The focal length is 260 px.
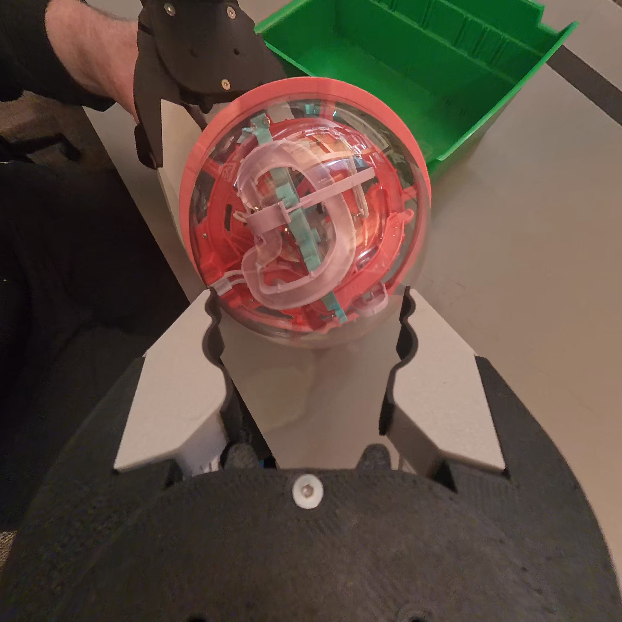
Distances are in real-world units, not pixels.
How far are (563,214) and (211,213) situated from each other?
1.260 feet

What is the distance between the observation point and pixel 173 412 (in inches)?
2.67

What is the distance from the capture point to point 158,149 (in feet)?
0.557

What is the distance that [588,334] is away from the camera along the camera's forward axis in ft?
0.862

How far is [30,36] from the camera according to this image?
19.5cm

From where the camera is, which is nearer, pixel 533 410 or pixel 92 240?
pixel 533 410

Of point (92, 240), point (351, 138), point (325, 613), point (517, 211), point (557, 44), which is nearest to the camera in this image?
point (325, 613)

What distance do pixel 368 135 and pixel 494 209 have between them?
0.254m

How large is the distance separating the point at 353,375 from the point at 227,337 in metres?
0.130

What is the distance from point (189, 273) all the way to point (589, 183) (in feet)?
1.563

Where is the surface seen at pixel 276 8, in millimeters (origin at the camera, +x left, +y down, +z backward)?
(52, -457, -394)

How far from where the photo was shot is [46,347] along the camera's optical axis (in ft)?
0.963

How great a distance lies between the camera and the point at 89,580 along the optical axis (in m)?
0.039

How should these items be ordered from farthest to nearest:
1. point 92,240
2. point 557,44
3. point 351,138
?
point 92,240 > point 557,44 > point 351,138

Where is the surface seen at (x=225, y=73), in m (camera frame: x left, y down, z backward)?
(0.058, -0.162, -0.178)

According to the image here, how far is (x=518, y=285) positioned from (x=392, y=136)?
23.8 cm

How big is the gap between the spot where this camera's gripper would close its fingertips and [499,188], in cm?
30.3

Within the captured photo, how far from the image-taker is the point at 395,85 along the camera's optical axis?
1.149 ft

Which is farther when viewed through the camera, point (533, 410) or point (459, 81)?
point (459, 81)

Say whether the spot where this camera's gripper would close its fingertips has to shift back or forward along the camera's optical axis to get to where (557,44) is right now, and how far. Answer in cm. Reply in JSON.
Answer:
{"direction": "forward", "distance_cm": 7.3}

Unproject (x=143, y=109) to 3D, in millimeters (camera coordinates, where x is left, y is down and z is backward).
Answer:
(104, -125, -162)

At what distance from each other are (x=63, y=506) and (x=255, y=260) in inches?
4.02

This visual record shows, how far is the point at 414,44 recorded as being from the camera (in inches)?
12.61

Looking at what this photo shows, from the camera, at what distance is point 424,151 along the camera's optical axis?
0.321 meters

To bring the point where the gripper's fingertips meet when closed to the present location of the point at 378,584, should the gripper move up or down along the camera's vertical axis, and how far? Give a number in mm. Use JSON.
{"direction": "down", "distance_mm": 56}

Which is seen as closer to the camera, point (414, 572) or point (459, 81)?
point (414, 572)

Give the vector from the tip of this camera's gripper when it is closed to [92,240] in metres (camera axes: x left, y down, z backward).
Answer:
(0.281, -0.076, -0.183)
